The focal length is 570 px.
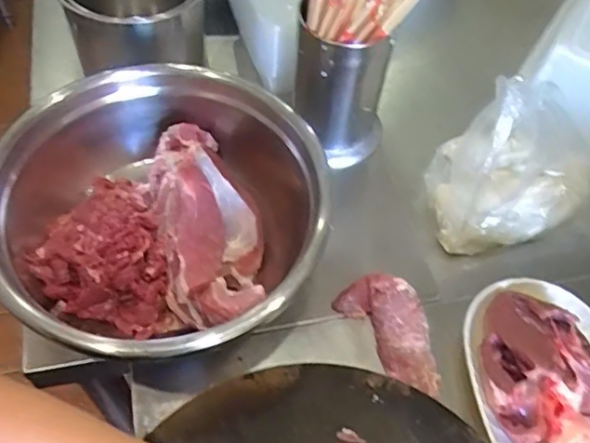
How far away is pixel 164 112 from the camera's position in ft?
1.805

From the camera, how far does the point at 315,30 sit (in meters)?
0.517

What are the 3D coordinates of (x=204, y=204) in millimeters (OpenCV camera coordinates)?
(-78, -15, 488)

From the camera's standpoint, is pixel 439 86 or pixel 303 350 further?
pixel 439 86

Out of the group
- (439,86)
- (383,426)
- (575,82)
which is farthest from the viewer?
(439,86)

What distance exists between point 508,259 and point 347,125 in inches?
10.27

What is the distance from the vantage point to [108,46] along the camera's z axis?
2.005 ft

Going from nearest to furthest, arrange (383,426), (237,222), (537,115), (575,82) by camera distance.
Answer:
(383,426), (237,222), (537,115), (575,82)

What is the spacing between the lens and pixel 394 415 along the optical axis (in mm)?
454

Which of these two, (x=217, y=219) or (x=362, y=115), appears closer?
(x=217, y=219)

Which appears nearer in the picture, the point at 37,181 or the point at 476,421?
the point at 476,421

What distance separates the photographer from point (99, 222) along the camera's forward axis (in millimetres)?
487

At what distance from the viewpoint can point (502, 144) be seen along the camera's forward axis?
558 millimetres

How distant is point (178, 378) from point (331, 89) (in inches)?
12.32

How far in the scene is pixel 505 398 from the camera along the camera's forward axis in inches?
18.65

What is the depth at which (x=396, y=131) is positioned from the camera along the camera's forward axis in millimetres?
1473

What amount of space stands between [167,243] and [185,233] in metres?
0.024

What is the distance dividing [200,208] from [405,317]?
210 millimetres

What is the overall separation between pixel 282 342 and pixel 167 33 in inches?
13.93

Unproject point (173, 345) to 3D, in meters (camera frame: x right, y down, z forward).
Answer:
(-0.086, 0.088, 0.397)

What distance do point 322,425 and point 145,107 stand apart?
32.9 cm

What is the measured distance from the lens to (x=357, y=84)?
57.1 cm

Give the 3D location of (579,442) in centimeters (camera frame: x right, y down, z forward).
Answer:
(22.6, 17.6, 45.7)
